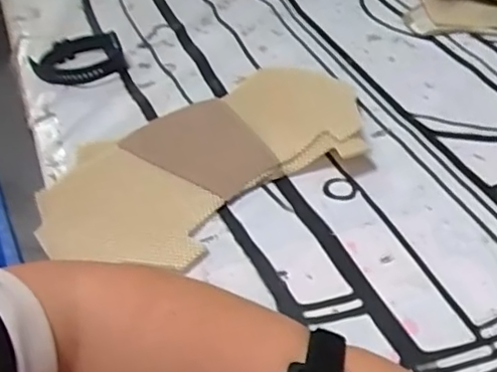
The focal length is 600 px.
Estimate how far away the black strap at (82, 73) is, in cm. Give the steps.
Edge pixels: (34, 73), (122, 48)
True span ≈ 10.0 cm
Span in the image = √((122 - 34)² + (73 - 48)²) = 91 px
Distance from the camera = focal length · true span / span in the image = 600 · 10.0 / 91 = 65.9 cm
